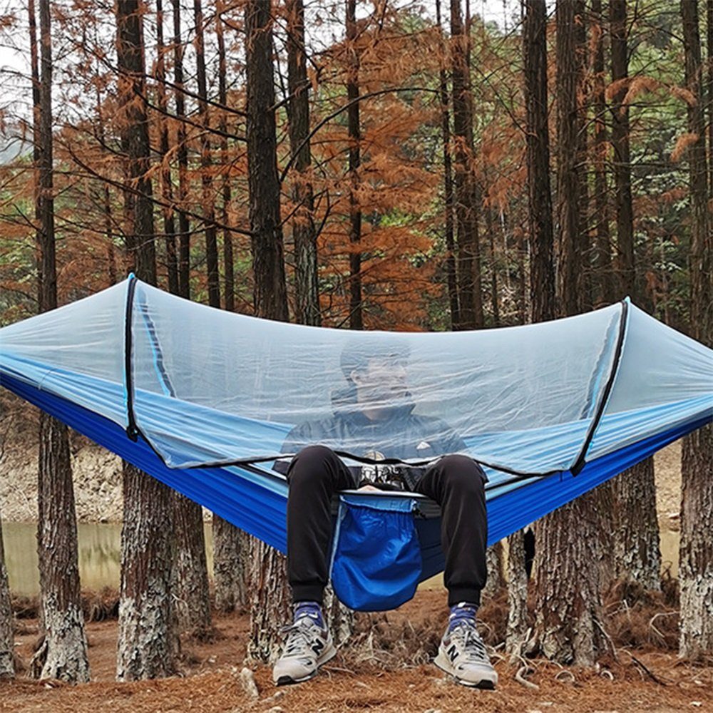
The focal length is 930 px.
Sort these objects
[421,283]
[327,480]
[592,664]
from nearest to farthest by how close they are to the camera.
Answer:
[327,480]
[592,664]
[421,283]

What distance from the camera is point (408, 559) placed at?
9.41 ft

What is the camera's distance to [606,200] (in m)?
9.32

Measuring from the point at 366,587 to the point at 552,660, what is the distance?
6.71 feet

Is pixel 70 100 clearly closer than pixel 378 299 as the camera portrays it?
Yes

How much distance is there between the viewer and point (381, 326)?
29.0 feet

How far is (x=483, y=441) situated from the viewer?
3145mm

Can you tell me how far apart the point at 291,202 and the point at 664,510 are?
39.5 ft

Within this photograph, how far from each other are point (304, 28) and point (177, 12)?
3.26 meters

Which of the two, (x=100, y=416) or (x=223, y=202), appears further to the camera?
(x=223, y=202)

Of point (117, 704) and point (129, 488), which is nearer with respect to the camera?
point (117, 704)

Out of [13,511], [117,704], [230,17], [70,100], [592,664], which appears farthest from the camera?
[13,511]

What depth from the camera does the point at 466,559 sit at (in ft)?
8.57

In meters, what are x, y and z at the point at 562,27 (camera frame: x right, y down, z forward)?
(1.09, -1.75, 4.97)

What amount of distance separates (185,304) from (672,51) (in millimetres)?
9663

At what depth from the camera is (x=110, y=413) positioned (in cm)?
297

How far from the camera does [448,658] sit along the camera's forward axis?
2.60 metres

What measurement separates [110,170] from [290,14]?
2.53m

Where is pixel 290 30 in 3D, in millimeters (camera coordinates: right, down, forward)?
(-356, -1762, 5051)

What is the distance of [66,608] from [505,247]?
750 centimetres

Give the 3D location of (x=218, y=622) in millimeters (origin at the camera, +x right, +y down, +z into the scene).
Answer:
(-1261, 2434, 8547)

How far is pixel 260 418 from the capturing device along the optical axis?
10.6 ft

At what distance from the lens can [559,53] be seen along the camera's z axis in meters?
5.01
